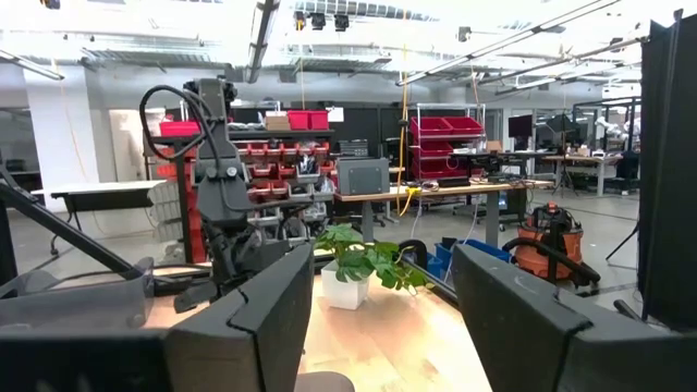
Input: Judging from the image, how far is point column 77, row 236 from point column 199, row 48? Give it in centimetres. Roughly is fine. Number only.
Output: 467
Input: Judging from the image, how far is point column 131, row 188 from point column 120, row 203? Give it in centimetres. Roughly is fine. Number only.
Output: 19
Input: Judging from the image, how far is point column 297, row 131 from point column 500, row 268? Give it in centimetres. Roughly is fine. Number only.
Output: 223
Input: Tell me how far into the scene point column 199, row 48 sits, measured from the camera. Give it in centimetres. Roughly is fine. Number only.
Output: 455
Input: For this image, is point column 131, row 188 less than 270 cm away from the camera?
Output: No
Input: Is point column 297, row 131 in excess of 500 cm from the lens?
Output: No
